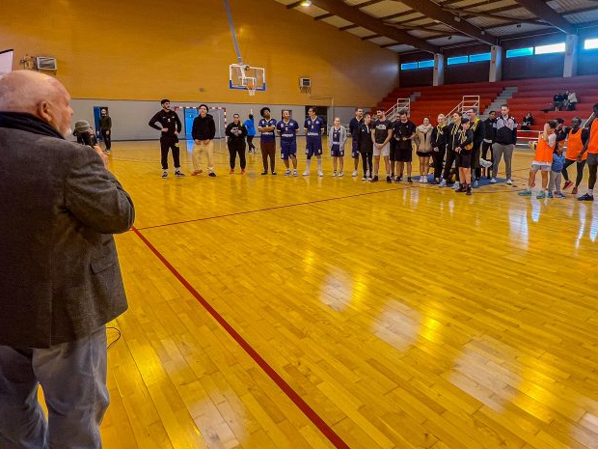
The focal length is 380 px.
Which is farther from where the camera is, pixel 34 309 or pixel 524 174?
pixel 524 174

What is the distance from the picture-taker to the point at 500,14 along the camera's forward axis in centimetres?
1621

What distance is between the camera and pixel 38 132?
135cm

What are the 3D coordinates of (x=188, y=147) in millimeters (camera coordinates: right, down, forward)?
(-4693, -3582, 17895)

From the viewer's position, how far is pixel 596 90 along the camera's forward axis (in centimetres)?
1500

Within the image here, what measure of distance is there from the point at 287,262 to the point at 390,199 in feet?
10.8

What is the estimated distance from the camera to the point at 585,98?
15.0 metres

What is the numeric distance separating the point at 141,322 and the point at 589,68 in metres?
22.3

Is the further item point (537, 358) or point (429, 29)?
point (429, 29)

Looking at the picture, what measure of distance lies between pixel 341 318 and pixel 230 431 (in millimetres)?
1126

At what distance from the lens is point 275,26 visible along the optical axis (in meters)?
20.9

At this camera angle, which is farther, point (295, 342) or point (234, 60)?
point (234, 60)

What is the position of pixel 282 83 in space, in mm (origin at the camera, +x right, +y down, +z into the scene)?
(-822, -8239, 21822)

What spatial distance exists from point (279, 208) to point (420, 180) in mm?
3754

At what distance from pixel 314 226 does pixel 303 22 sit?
20.3 m

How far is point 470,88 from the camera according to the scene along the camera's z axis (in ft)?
67.5

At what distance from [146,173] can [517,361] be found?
9.65 meters

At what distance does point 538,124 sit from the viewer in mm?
15142

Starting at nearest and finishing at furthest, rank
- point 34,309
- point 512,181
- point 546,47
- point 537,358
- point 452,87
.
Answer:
point 34,309, point 537,358, point 512,181, point 546,47, point 452,87

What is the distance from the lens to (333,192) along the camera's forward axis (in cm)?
747

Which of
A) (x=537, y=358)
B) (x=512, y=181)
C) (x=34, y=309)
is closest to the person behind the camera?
(x=34, y=309)

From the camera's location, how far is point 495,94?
1913 centimetres

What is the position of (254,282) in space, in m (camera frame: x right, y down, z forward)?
(-0.35, 0.48, 3.63)
